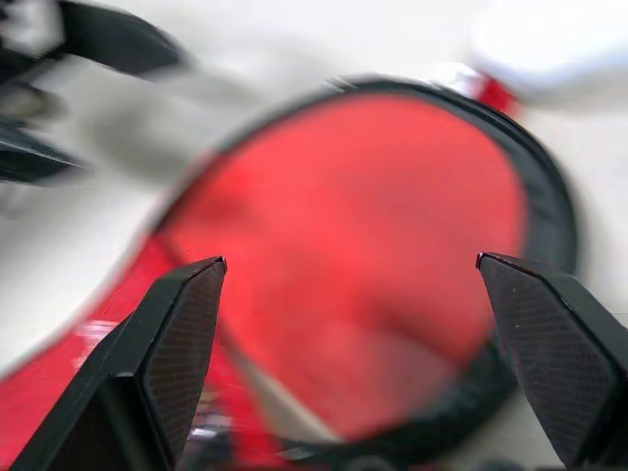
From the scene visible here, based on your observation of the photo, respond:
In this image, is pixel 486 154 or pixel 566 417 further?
pixel 486 154

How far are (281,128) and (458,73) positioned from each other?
0.100 m

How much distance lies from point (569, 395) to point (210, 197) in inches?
6.82

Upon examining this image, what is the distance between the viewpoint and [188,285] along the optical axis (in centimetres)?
7.7

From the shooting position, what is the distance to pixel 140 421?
0.198 ft

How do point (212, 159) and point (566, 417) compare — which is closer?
point (566, 417)

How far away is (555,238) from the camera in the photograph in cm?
14.1

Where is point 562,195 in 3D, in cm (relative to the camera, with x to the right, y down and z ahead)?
(10.0, -1.5, 15.0)

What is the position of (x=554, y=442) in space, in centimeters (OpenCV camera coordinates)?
(4.5, 3.8, 7.0)

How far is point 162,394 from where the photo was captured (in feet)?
0.209

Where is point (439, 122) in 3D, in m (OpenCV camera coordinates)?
(0.062, -0.054, 0.184)

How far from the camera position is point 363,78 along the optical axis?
0.211m

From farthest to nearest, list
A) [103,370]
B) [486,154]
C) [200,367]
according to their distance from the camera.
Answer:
[486,154] > [200,367] > [103,370]

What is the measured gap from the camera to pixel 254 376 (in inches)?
5.60

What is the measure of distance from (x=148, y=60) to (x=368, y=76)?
0.391 feet

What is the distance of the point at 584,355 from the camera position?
64 mm

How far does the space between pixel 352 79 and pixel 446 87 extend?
2.14 inches

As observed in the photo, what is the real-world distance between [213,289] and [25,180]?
0.109 metres

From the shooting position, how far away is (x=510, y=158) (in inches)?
6.43

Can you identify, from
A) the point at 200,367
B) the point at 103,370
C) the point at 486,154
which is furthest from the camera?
the point at 486,154

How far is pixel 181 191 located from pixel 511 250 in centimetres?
16.2

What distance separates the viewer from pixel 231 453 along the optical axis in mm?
131

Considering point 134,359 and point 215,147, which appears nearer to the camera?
point 134,359
